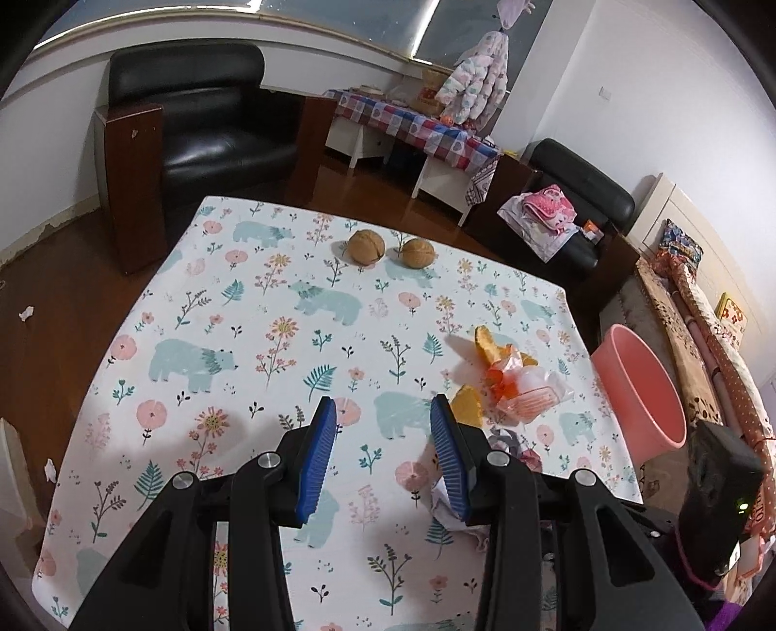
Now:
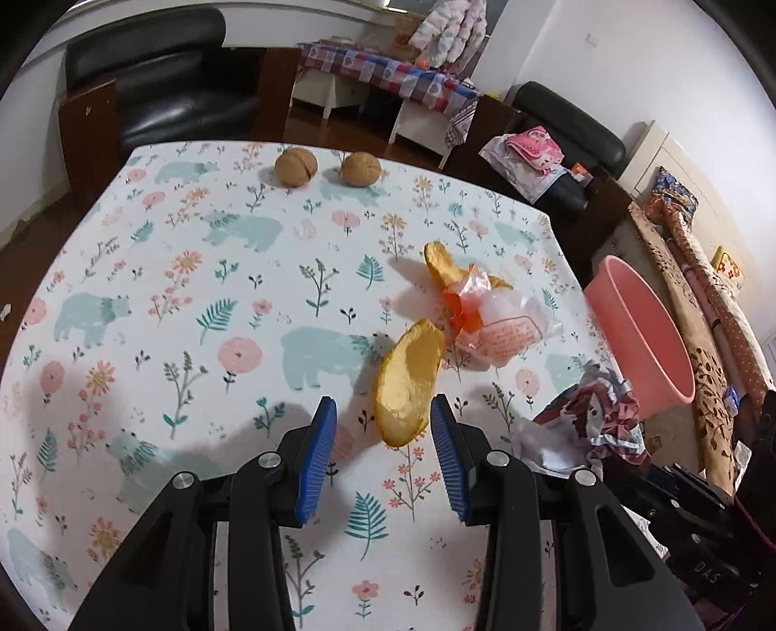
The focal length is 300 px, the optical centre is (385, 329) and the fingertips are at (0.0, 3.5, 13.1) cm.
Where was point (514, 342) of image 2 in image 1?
[539, 406]
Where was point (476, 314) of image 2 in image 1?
[513, 385]
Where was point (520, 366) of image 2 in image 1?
[540, 422]
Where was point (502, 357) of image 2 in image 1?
[530, 416]
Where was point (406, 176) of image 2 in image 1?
[452, 259]
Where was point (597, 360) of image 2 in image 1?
[600, 416]
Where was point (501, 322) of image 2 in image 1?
[531, 392]
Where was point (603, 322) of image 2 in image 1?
[605, 384]
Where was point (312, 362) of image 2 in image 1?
[398, 418]
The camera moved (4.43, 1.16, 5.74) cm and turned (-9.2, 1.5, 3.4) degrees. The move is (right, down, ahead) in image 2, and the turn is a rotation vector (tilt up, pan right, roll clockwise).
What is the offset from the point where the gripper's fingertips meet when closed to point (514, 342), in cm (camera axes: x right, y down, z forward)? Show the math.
Match in image 1: (539, 406)
Lens distortion: too large to triangulate
Depth by eye ≈ 15.9 cm
Right of the camera ≈ 7.3 cm
Down from the camera ≈ 0.8 cm
From the fingertips = (right, down, depth) - fingertips = (7.3, 0.8, 15.9) - (0.0, 3.5, 13.1) = (7.3, -2.7, 2.8) cm
Between the fingers? no
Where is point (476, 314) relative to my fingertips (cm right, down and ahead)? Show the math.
Match in image 1: (513, 385)
Lens distortion: too large to triangulate
Depth by eye ≈ 16.4 cm
Right of the camera = (x - centre x) * depth / focal length = (476 - 385) * 16.4 / 300 = 5.0 cm
Down from the camera = (y - centre y) * depth / focal length = (314 - 329) * 16.4 / 300 = -0.8 cm
From the fingertips = (right, down, depth) - fingertips = (5.0, -0.8, 16.4) - (0.0, 3.5, 13.1) = (5.0, -4.3, 3.3) cm
Between the fingers? no
